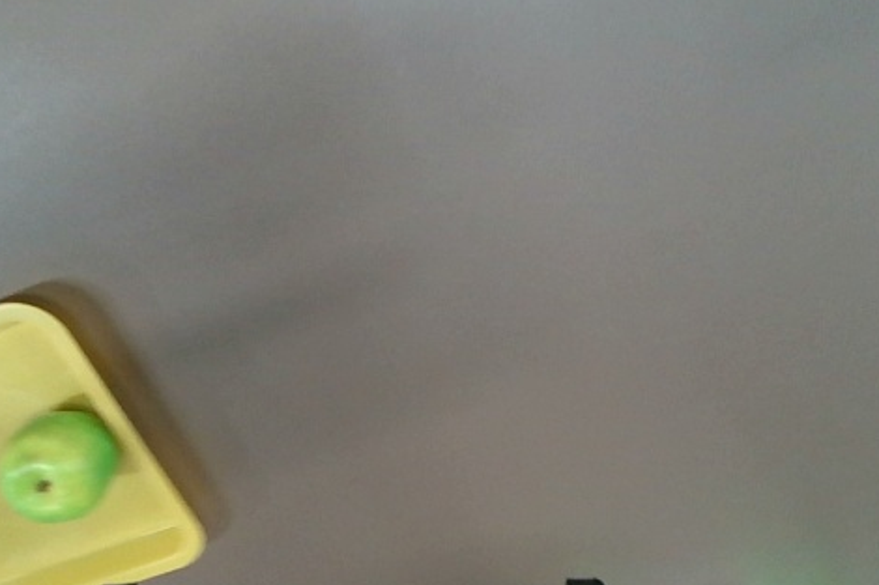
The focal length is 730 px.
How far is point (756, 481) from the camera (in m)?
0.614
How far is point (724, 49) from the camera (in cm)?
45.8
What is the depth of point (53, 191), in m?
0.495
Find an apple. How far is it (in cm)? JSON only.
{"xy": [57, 468], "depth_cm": 51.6}
